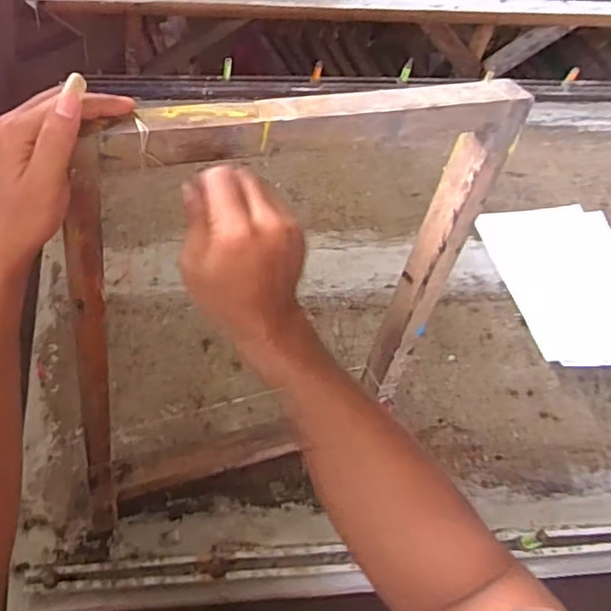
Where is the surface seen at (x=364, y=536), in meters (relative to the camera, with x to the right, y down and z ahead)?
(0.035, 0.160, 0.458)

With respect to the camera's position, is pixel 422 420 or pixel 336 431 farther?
pixel 422 420

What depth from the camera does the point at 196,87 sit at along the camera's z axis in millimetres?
1124

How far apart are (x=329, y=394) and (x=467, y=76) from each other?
4.854ft

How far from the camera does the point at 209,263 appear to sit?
408mm

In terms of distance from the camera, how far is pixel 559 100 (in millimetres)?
1326

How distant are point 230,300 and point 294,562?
428 mm

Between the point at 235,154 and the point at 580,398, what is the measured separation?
0.723m

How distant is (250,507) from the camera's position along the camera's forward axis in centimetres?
77.5

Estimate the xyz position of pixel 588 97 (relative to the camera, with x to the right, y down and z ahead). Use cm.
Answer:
(56.6, -44.2, 133.2)

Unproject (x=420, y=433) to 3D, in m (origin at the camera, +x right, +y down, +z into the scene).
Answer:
(0.140, 0.163, 0.861)

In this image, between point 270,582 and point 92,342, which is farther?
point 270,582

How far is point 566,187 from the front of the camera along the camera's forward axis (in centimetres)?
118.5

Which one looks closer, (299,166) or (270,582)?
(270,582)

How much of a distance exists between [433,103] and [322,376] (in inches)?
9.51

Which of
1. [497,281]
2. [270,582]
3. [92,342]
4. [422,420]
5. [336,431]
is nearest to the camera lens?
[336,431]

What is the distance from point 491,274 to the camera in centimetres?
105.8

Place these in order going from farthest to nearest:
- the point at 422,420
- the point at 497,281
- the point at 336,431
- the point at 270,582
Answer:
the point at 497,281 > the point at 422,420 > the point at 270,582 > the point at 336,431

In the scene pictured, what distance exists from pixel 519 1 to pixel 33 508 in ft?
4.905

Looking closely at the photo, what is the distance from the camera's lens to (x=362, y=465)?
45.2cm

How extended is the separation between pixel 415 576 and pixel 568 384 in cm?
60.9

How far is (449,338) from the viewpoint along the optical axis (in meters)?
0.977

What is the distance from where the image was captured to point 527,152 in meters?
1.227
